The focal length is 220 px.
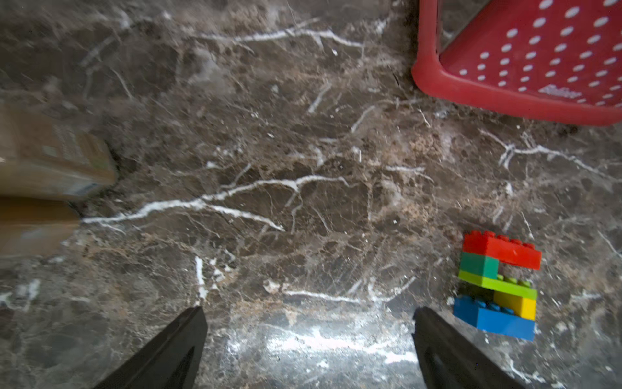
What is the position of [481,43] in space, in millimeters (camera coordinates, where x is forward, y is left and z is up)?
(188, -150, 123)

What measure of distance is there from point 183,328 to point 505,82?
0.32 meters

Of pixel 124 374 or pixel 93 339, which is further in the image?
pixel 93 339

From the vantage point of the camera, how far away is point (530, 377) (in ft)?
0.82

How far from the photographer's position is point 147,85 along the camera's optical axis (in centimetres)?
22.9

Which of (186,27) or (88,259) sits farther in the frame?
(186,27)

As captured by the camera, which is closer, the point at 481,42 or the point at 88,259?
the point at 481,42

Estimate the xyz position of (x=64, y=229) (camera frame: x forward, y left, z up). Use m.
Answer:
(0.197, 0.221, -0.029)

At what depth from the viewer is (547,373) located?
0.25 m

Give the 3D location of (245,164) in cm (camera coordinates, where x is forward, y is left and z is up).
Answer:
(23.4, 6.8, 3.1)

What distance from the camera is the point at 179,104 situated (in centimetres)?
23.1

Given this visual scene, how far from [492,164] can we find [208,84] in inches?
13.61

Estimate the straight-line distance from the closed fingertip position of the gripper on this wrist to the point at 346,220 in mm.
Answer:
153

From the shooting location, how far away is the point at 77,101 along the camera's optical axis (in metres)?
0.22

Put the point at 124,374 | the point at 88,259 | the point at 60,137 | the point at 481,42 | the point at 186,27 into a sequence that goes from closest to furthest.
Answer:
the point at 124,374
the point at 60,137
the point at 481,42
the point at 88,259
the point at 186,27

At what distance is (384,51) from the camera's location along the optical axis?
265mm

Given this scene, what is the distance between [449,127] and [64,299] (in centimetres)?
44.0

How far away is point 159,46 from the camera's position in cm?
23.4

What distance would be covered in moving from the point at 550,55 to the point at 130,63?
1.301 ft

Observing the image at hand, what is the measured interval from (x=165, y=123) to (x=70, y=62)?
0.11 m

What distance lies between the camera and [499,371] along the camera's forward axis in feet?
0.20

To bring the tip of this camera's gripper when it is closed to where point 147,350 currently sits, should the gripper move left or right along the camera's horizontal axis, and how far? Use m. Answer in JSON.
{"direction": "left", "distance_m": 0.052}

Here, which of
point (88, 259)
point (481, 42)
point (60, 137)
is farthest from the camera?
point (88, 259)

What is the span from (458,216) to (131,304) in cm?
35.9

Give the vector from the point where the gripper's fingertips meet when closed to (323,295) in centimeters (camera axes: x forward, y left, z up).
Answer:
(13.6, -1.5, -5.0)

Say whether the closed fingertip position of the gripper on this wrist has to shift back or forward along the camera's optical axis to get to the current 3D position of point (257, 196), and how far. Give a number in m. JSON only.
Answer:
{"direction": "forward", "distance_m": 0.137}

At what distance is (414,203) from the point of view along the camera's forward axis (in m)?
0.25
